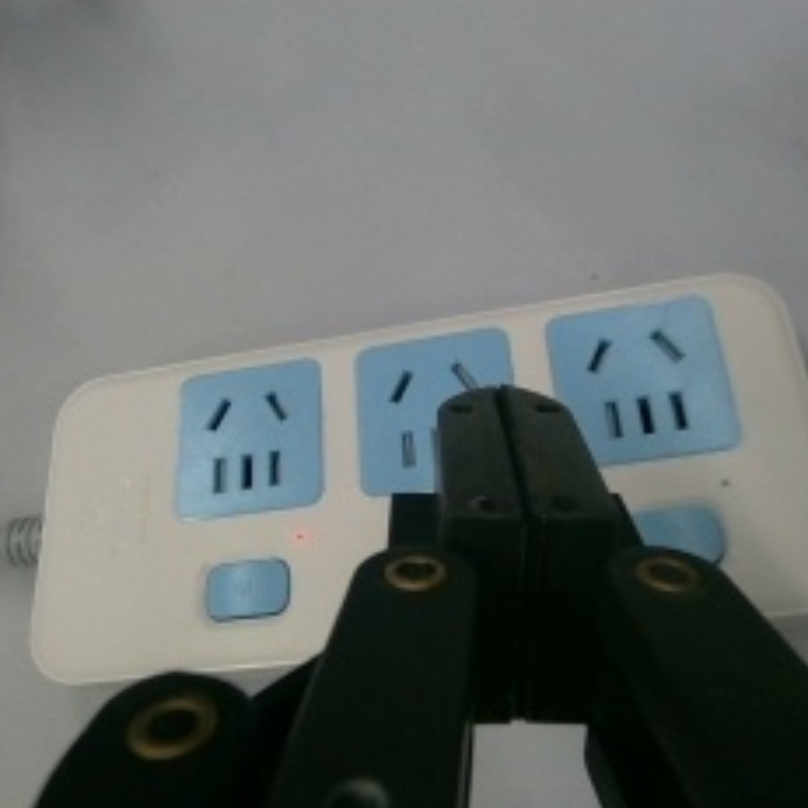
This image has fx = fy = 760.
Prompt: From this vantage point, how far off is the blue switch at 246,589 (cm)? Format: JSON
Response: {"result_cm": 15.4}

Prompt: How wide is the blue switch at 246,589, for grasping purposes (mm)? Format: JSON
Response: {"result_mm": 11}

